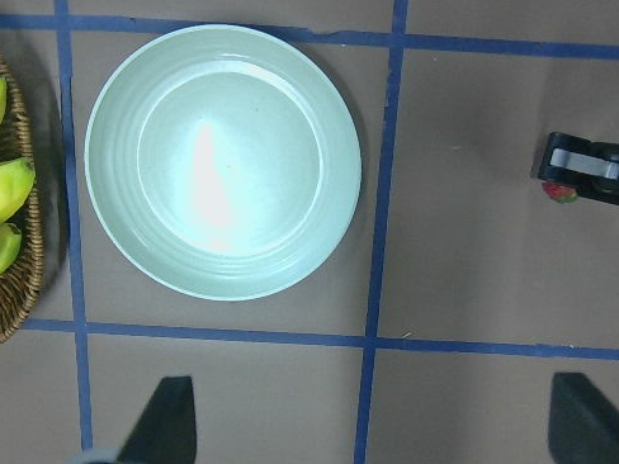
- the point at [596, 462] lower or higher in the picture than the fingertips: lower
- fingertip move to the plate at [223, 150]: 10 cm to the left, then 5 cm up, then 29 cm forward
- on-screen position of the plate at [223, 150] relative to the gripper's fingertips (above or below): above
